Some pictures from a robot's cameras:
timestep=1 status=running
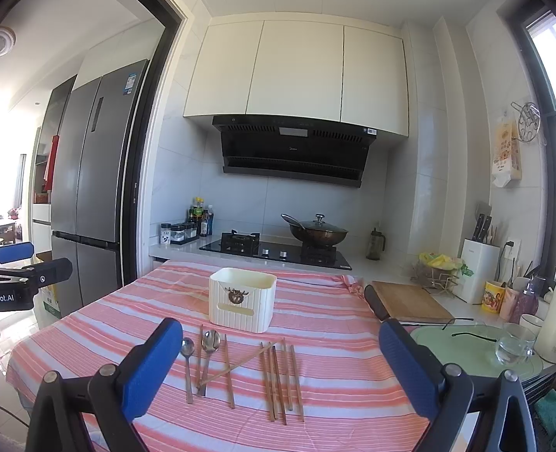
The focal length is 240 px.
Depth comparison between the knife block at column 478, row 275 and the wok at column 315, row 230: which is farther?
The wok
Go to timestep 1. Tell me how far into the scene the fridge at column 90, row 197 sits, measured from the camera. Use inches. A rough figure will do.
42 in
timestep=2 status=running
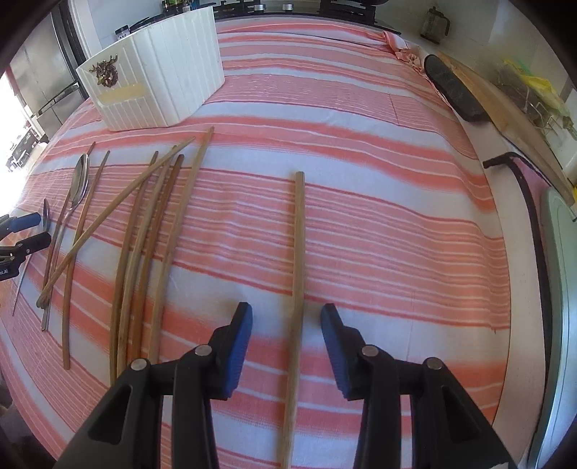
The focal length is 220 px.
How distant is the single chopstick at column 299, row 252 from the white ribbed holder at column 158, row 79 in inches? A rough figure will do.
8 in
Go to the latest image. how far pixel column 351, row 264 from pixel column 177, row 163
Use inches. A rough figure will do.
7 in
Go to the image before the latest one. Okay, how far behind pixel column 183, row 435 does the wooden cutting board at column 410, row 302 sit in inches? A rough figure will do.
17 in
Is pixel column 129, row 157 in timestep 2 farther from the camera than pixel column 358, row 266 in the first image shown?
No
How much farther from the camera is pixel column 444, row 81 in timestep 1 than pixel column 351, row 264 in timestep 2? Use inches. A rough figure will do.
30 in
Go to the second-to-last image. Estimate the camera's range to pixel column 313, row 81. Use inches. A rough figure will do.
44 in
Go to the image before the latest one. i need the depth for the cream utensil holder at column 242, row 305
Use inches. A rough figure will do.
22 in
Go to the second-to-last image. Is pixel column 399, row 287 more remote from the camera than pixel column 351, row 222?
No
